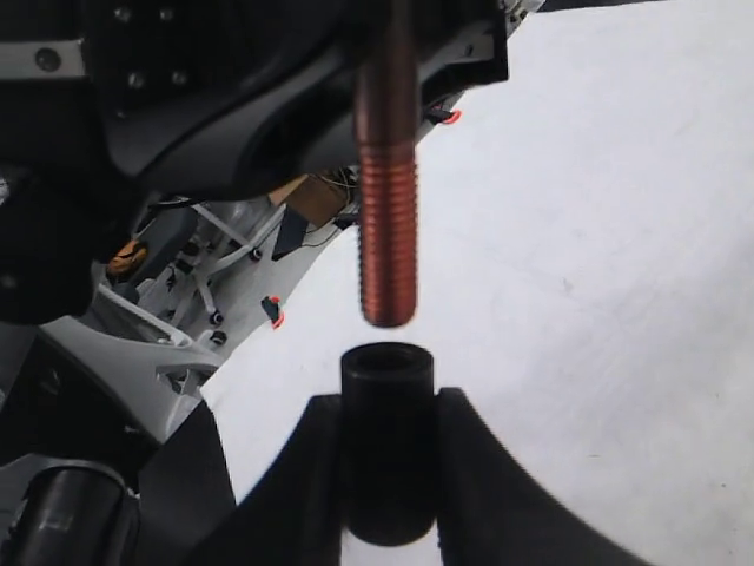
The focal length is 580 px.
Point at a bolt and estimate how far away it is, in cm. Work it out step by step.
Location: (388, 225)
Edge pixels: (387, 32), (387, 327)
Apparent span = 327 - 32 = 295 px
Real span ~ 4.5 cm
Distance = focal length * real span / apparent span = 580 * 4.5 / 295 = 8.8 cm
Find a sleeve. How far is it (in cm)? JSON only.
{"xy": [388, 473], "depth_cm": 10.2}
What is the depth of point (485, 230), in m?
0.494
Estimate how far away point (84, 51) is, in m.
0.109
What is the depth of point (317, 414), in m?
0.103
